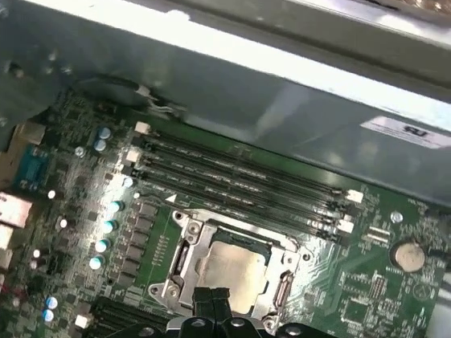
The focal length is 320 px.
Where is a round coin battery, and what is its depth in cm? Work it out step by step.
Pixel: (409, 257)
Endpoints: (391, 256), (425, 256)
Size in pixels = 425 − 391 = 34 px
Real size ≈ 2.3 cm
Depth = focal length × real size / size in pixels = 320 × 2.3 / 34 = 21.6 cm
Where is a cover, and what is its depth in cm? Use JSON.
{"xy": [180, 260], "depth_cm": 22.1}
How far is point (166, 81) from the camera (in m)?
0.159
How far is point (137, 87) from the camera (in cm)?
18.0
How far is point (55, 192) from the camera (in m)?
0.227
